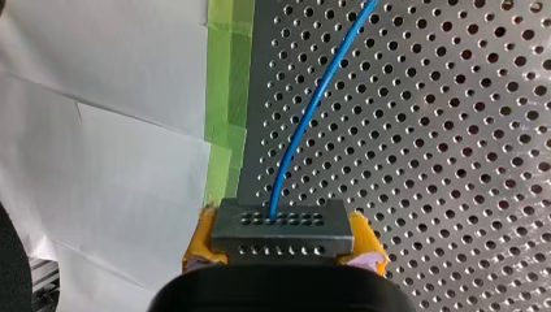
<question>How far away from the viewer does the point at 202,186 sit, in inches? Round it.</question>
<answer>~18 inches.</answer>
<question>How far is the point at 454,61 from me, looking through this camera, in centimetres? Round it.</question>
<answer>~33 centimetres.</answer>
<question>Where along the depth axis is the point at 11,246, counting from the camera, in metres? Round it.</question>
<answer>~0.61 metres.</answer>
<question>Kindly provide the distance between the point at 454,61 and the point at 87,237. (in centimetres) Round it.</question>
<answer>~54 centimetres.</answer>
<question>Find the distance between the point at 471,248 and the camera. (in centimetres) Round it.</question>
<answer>~37 centimetres.</answer>
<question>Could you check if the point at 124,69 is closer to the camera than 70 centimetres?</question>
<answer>Yes.</answer>
